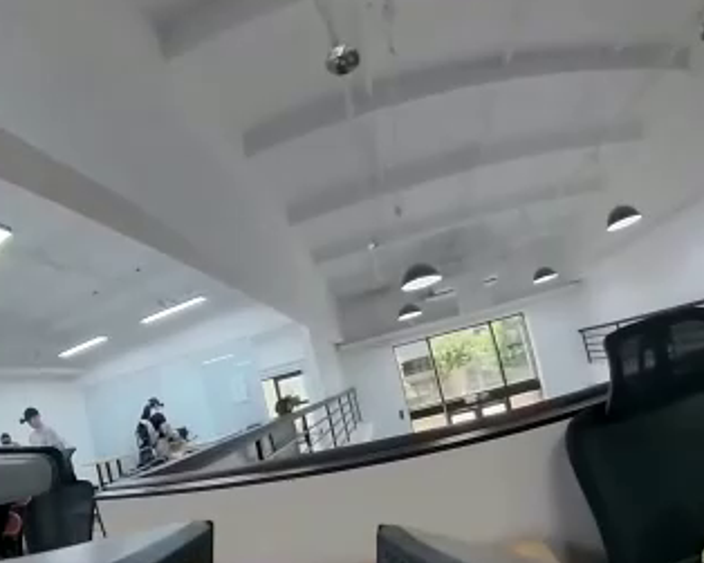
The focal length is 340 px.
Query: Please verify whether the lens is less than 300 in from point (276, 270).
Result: Yes.
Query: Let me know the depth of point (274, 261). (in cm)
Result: 372.4 cm.
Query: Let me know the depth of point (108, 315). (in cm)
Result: 562.9 cm.
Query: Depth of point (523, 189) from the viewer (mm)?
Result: 5803 mm.
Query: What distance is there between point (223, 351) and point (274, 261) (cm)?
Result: 265.8 cm.
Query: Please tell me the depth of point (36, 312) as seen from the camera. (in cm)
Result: 441.8 cm.
